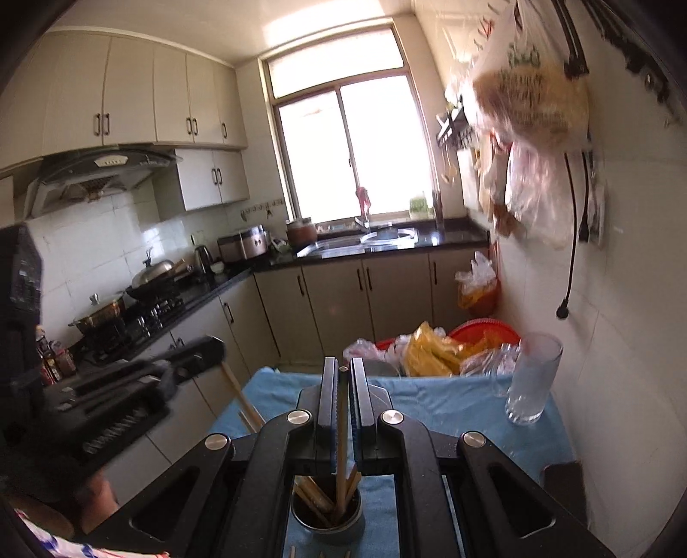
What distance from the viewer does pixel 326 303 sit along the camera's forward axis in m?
1.618

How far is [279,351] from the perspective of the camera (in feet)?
6.274

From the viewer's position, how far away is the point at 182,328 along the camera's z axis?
108.6cm

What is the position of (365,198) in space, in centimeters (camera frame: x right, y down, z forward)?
(17.6, -64.6, 164.2)

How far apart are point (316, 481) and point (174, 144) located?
1.725m

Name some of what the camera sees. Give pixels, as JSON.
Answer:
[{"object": "dark phone", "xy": [562, 485]}, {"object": "clear glass mug", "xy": [530, 378]}]

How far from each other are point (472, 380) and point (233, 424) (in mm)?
521

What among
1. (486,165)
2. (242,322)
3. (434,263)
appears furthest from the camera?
(242,322)

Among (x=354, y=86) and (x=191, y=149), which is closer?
(x=191, y=149)

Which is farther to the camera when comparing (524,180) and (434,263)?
(434,263)

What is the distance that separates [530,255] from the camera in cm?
69.5

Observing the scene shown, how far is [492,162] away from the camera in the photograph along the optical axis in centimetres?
66.7

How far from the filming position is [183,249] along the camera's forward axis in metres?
1.690

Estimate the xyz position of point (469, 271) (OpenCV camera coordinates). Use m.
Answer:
(0.699, -0.138, 1.284)

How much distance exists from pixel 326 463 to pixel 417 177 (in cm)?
200.4

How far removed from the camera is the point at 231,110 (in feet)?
5.235

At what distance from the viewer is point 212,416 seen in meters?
1.192

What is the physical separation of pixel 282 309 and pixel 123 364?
1.620 meters
